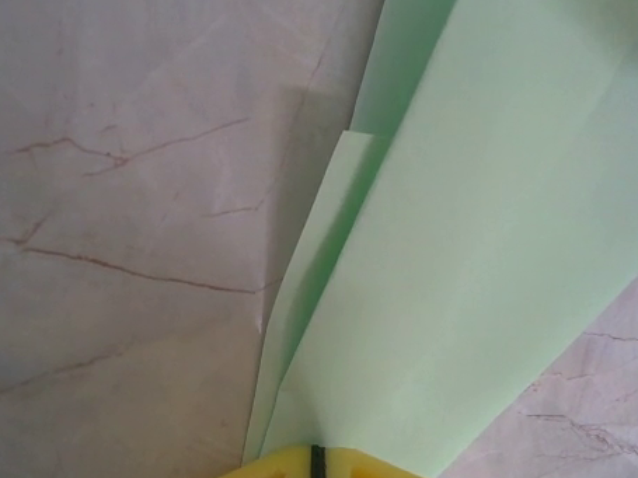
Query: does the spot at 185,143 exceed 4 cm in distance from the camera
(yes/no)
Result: Yes
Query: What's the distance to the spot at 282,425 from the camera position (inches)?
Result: It's about 3.4 in away.
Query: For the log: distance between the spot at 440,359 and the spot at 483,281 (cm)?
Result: Straight line: 1.7 cm.
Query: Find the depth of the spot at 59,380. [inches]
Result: Roughly 2.6 in from the viewpoint.
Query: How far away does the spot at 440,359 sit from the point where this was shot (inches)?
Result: Close to 4.1 in.
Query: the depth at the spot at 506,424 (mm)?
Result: Roughly 124 mm.
